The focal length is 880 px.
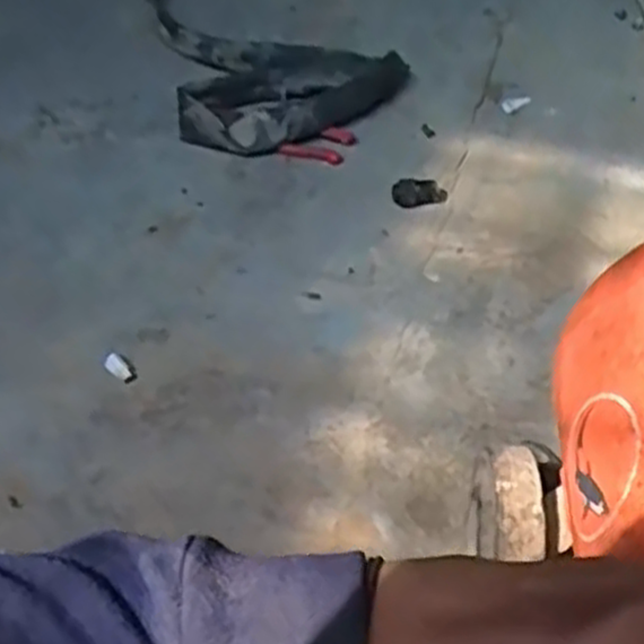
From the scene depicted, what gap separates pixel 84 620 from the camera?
215 mm

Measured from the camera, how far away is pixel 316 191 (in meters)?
0.90

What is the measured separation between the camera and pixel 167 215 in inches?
35.11

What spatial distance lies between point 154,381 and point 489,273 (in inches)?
12.47

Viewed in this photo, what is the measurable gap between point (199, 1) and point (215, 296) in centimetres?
57.3

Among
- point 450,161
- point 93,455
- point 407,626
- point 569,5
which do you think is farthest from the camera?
point 569,5

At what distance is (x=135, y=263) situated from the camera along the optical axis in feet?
2.77

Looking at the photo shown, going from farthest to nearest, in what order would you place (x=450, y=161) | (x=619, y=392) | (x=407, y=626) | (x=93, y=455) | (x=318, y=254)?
(x=450, y=161)
(x=318, y=254)
(x=93, y=455)
(x=619, y=392)
(x=407, y=626)

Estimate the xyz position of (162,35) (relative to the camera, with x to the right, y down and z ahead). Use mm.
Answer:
(-190, -341, 1065)

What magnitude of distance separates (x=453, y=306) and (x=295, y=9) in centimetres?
57.6

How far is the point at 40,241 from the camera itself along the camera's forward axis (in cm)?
86.2

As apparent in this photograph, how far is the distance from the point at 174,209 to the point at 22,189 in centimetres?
16.5

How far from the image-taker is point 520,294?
0.78 metres

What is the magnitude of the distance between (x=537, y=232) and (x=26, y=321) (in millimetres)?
495

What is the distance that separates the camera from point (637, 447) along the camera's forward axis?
0.41 metres

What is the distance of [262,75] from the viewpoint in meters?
0.99

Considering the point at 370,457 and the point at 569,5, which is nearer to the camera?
the point at 370,457

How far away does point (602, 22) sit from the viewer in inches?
44.04

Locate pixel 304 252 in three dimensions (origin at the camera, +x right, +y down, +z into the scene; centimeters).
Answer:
(-1.6, -6.5, 82.8)

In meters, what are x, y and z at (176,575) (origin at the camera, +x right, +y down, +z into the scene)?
(-0.037, 0.065, 0.222)

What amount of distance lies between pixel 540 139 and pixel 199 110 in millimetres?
370

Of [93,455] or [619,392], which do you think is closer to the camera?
[619,392]
